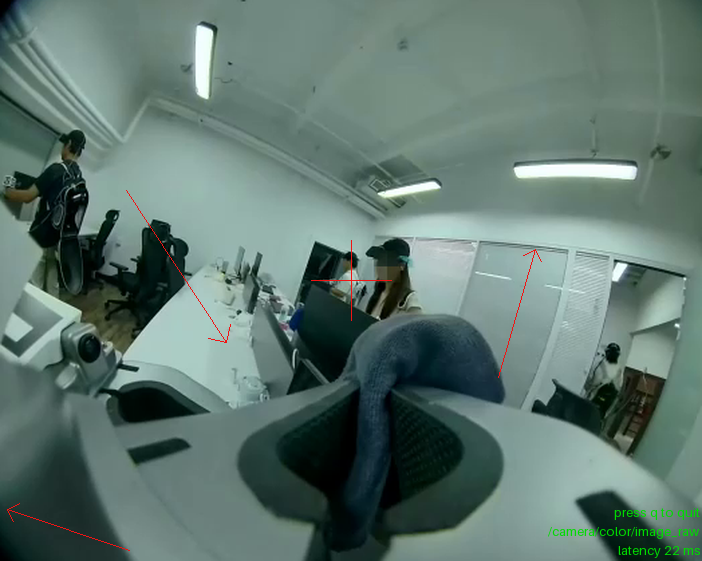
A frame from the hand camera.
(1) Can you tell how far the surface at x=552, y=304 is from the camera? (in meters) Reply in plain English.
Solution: Estimated at 1.56 m.
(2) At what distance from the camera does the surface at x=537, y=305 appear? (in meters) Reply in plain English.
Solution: 1.70 m, roughly.
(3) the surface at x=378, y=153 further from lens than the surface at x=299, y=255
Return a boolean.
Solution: False
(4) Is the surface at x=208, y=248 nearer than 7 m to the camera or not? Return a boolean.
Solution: True
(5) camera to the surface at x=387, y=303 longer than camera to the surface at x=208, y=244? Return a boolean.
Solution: False
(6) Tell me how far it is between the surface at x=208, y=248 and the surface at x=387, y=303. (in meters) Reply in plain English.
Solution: Straight line: 3.42 m.
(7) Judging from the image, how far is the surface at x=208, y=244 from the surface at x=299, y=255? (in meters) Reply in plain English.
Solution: Around 1.66 m.
